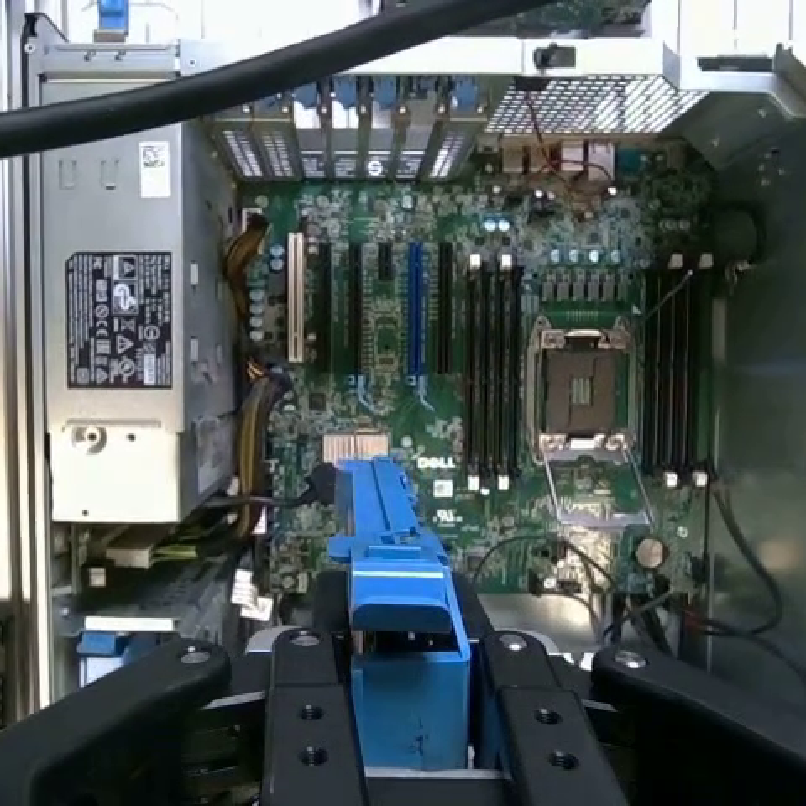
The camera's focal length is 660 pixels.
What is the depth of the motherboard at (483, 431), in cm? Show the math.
Physical size ≈ 29.4 cm
Edges: (476, 172), (488, 592)
Size in the image = sqrt((488 - 476)^2 + (592 - 172)^2) = 420 px
Depth = focal length * physical size / size in the image = 660 * 29.4 / 420 = 46.2 cm
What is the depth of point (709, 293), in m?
0.455
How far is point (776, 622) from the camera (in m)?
0.388
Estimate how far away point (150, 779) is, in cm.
9.3
